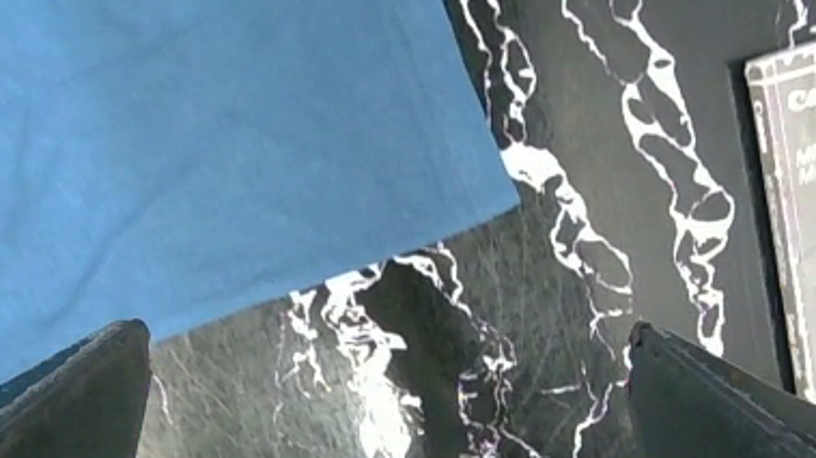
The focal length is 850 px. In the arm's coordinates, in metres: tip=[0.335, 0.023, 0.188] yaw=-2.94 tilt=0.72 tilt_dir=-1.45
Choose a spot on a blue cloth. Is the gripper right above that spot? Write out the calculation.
Blue cloth: pixel (74, 44)
Where the gripper would land: (356, 216)
Offset right in the image ≈ -0.101 m
Offset up in the image ≈ 0.066 m
Image right, in the arm's axes = (cos(yaw), sin(yaw)) = (cos(-2.94), sin(-2.94)) = (-0.980, -0.200)
Image up, in the arm's axes = (-sin(yaw), cos(yaw)) = (0.200, -0.980)
Move = offset right × image right + offset up × image up = -0.101 × (-0.980, -0.200) + 0.066 × (0.200, -0.980) = (0.112, -0.044) m
Goal = tip + move = (0.335, 0.023) + (0.112, -0.044) = (0.447, -0.021) m
Length of the move = √(0.112² + (-0.044)²) = 0.120 m
Lined up (within 0.02 m)? 0.120 ≥ 0.02, so no
